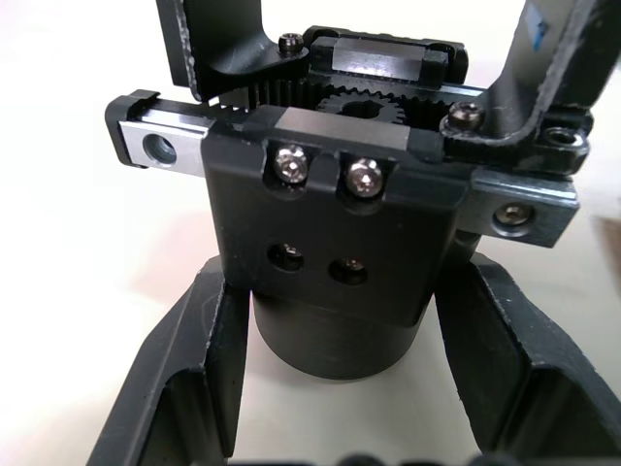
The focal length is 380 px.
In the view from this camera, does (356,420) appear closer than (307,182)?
No

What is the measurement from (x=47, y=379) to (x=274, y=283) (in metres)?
0.073

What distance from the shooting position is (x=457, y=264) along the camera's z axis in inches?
2.98

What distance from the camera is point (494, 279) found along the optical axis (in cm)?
7.0

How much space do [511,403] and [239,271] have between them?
50 mm

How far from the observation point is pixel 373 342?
0.082m

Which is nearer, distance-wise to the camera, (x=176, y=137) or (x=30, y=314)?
(x=176, y=137)

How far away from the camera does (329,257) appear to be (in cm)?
6.2

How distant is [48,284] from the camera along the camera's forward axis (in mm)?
117

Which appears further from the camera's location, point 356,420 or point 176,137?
point 356,420

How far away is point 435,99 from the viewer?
7.2cm

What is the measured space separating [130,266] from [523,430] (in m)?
0.112

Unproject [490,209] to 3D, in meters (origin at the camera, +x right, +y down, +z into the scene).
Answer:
(0.028, -0.004, 0.059)

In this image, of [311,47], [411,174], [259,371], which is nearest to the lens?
[411,174]

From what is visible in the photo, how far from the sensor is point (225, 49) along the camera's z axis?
0.069 meters

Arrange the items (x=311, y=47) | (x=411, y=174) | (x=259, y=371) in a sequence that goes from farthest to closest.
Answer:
(x=259, y=371), (x=311, y=47), (x=411, y=174)

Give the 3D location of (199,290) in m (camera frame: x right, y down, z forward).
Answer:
(-0.020, 0.011, 0.071)

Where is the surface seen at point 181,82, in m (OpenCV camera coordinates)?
(-0.023, -0.027, 0.069)

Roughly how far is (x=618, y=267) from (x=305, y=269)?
123mm

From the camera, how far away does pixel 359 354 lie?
8.5 centimetres

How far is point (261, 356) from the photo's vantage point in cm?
10.1
